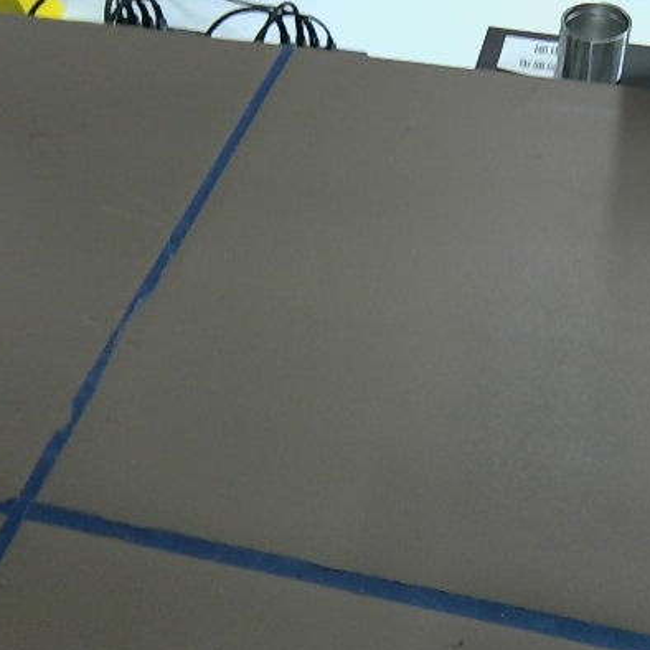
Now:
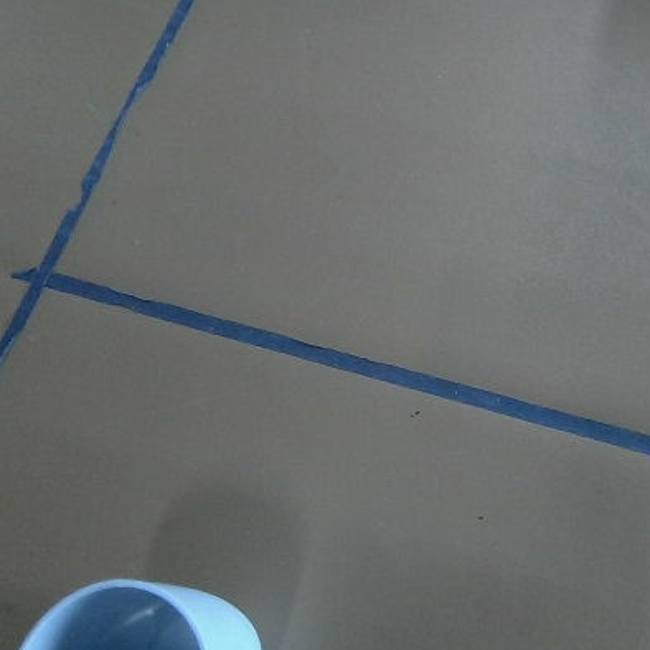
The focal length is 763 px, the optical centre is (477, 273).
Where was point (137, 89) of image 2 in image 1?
[139, 300]
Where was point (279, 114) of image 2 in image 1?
[289, 318]
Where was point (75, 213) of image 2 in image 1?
[63, 434]
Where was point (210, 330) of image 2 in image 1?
[215, 560]
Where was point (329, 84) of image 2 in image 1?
[340, 287]
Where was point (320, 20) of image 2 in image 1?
[329, 226]
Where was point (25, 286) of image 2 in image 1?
[1, 519]
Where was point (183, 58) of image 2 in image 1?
[188, 267]
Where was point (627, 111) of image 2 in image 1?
[645, 299]
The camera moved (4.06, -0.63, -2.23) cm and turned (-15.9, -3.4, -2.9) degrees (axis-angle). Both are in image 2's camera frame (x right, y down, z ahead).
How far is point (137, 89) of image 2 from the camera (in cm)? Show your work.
Match in image 1: (139, 300)
Lens distortion: small
Without the rotation = (139, 300) rotated by (15.9, 3.4, 2.9) degrees = (187, 70)
Disparity in x = 187 - 137 = 50 px
Pixels from centre = 187 - 477 = -290 px
Depth = (focal length * move right - pixels from centre * move ahead) / disparity = (763 * 4.06 - (-290) * (-2.23)) / 50 = (3097.78 - 646.7) / 50 = 2451.08 / 50 = 49.0 cm
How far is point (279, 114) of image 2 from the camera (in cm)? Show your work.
Match in image 1: (289, 318)
Lens distortion: small
Without the rotation = (289, 318) rotated by (15.9, 3.4, 2.9) degrees = (336, 96)
Disparity in x = 336 - 279 = 57 px
Pixels from centre = 336 - 477 = -141 px
Depth = (focal length * move right - pixels from centre * move ahead) / disparity = (763 * 4.06 - (-141) * (-2.23)) / 57 = (3097.78 - 314.43) / 57 = 2783.35 / 57 = 48.8 cm
